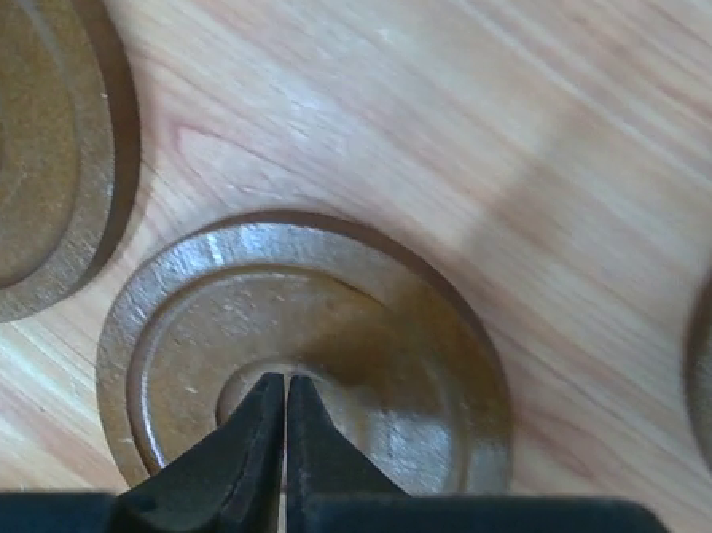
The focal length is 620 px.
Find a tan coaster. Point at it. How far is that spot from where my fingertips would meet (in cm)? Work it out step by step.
Where the fingertips would meet: at (285, 391), depth ≈ 14.9 cm
Tan coaster: at (290, 293), depth ≈ 14.6 cm
Forward = object depth − fingertip depth = 14.6 − 14.9 = -0.3 cm
Right of the fingertips ≈ 0.1 cm
Down from the fingertips ≈ -2.3 cm
Total distance = √(forward² + right² + down²) = √((-0.3)² + 0.1² + (-2.3)²) = 2.3 cm
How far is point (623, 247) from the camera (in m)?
0.127
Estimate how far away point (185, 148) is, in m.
0.149
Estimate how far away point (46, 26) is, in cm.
13.8
